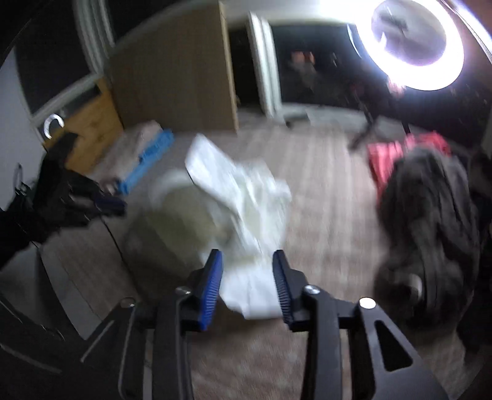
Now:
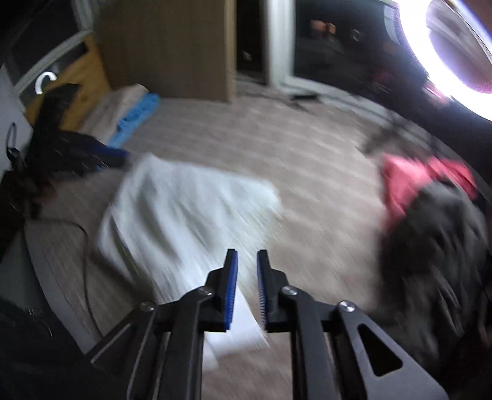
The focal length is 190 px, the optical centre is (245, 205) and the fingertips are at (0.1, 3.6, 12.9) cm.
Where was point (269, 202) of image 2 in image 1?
[280, 198]
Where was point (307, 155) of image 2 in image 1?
[305, 162]
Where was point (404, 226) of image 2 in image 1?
[394, 186]
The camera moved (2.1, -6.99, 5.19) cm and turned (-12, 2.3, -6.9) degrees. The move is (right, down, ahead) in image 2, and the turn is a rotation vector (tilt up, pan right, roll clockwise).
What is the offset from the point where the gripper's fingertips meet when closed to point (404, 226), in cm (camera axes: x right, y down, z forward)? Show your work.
In image 1: (394, 186)
Lens distortion: too large to triangulate
Estimated depth: about 20.1 cm
Right of the camera: about 23.0 cm
Down from the camera: about 3.1 cm
Offset = (right, down, depth) - fingertips = (23.0, 3.1, 20.1) - (0.1, 3.6, 12.9) = (22.9, -0.5, 7.2) cm
Would the fingertips close on that exact spot? no
